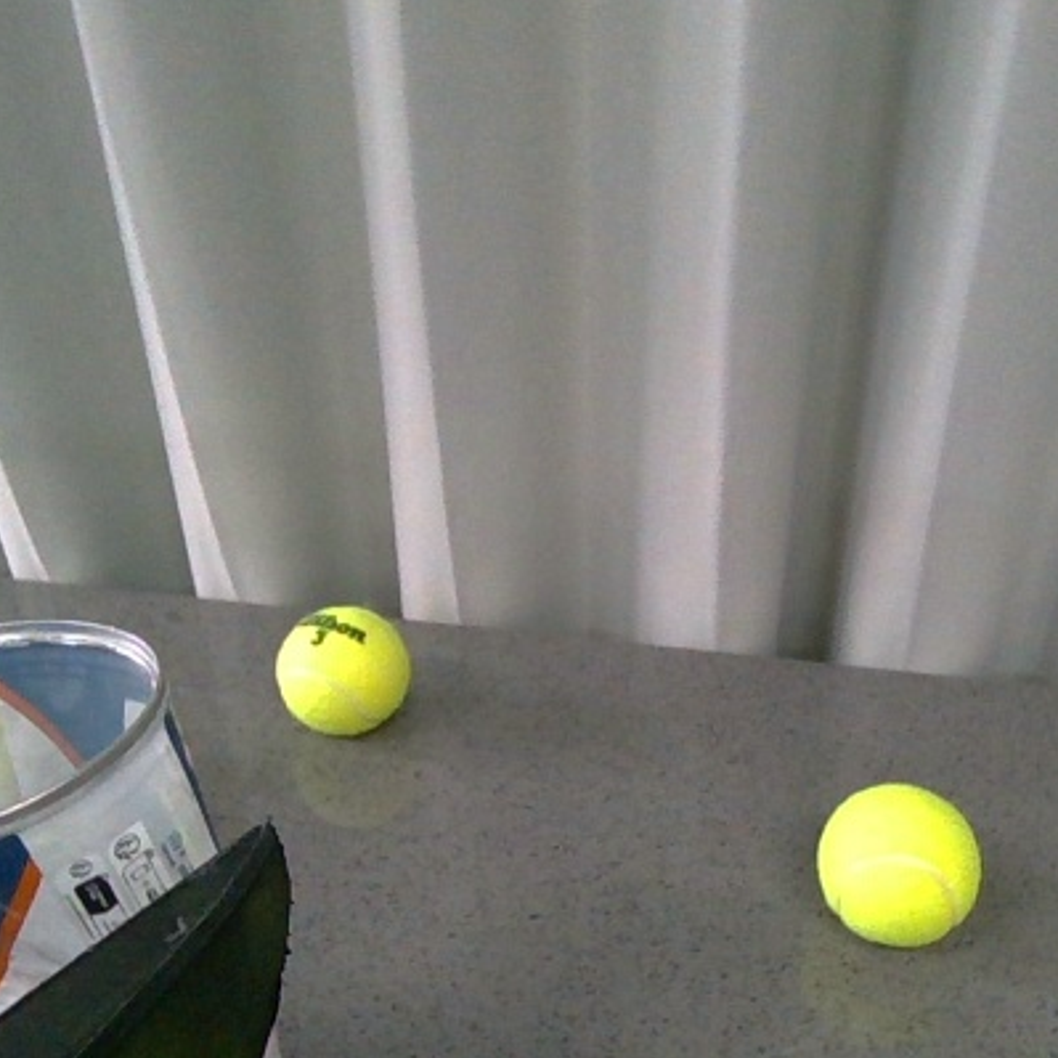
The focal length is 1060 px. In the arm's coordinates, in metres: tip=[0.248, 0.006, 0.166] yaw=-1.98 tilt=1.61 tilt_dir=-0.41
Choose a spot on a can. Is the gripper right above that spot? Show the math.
Can: pixel (1, 783)
Going straight down, the gripper lands: below the image
Error right in the image ≈ -0.163 m
Error up in the image ≈ 0.133 m
Image right, in the arm's axes = (cos(yaw), sin(yaw)) = (cos(-1.98), sin(-1.98)) = (-0.398, -0.917)
Image up, in the arm's axes = (-sin(yaw), cos(yaw)) = (0.917, -0.398)
Move = error right × image right + error up × image up = -0.163 × (-0.398, -0.917) + 0.133 × (0.917, -0.398) = (0.187, 0.097) m
New position = tip + move = (0.248, 0.006) + (0.187, 0.097) = (0.435, 0.103) m
Distance to move = √(0.187² + 0.097²) = 0.211 m
Lined up (within 0.02 m)? 0.211 ≥ 0.02, so no
